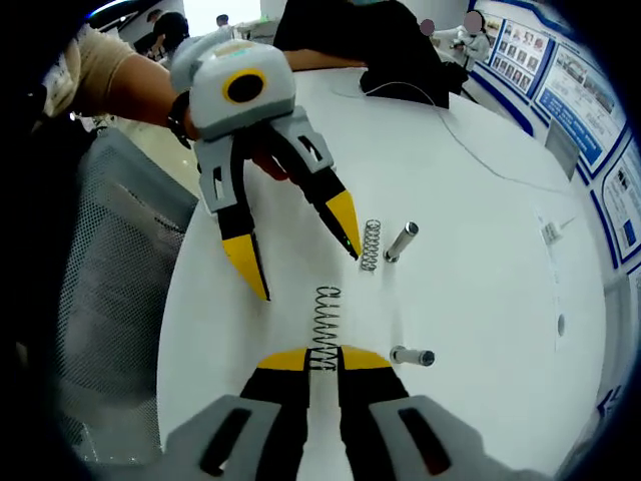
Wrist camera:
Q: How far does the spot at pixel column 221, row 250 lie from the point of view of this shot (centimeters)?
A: About 20.8 cm.
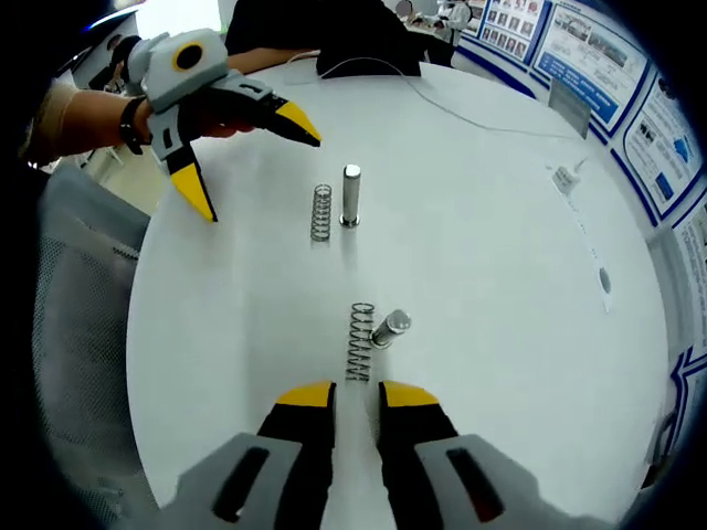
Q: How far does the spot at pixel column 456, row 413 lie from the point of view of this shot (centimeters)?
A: About 13.5 cm.
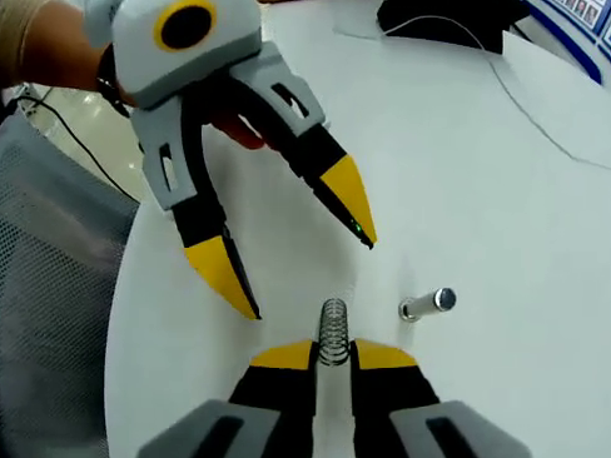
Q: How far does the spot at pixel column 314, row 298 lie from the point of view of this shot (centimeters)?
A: About 17.1 cm.
